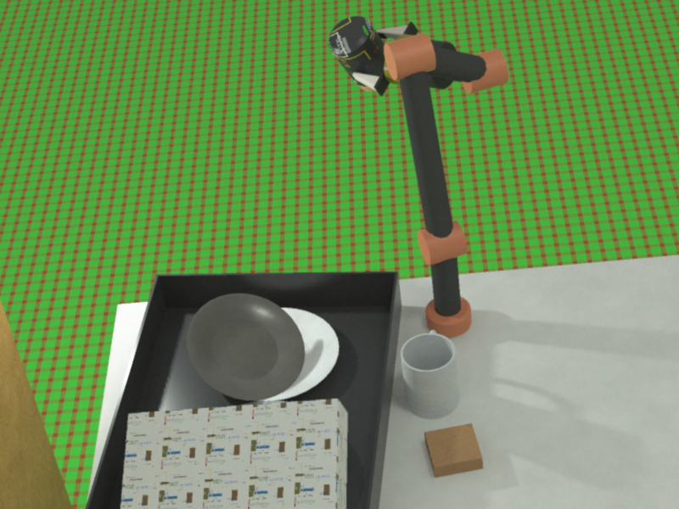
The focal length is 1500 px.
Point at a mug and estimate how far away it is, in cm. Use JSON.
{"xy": [430, 376], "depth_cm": 219.2}
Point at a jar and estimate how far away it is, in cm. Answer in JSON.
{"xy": [357, 47], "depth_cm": 235.9}
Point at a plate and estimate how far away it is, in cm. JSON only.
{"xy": [245, 346], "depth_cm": 234.1}
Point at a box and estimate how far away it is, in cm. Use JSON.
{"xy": [453, 450], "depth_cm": 216.6}
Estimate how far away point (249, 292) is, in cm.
246.2
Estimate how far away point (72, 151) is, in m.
4.154
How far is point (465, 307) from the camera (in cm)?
237.9
